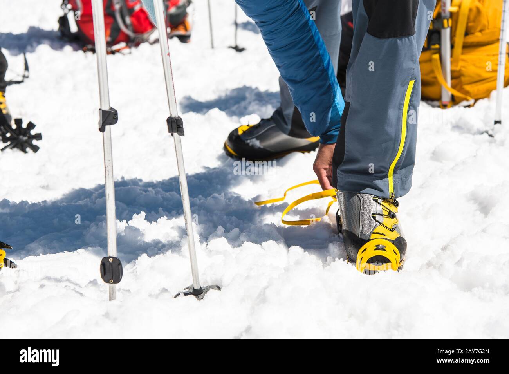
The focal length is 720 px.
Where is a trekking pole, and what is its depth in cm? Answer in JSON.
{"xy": [236, 28], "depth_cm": 357.6}
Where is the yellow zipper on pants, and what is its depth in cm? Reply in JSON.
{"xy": [403, 137], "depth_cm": 168.8}
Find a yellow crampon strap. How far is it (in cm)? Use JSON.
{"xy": [301, 200], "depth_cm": 198.5}
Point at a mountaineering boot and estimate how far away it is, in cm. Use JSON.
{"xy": [265, 142], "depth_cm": 236.2}
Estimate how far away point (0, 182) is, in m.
2.212
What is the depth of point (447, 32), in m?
2.636
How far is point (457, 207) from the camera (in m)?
1.914
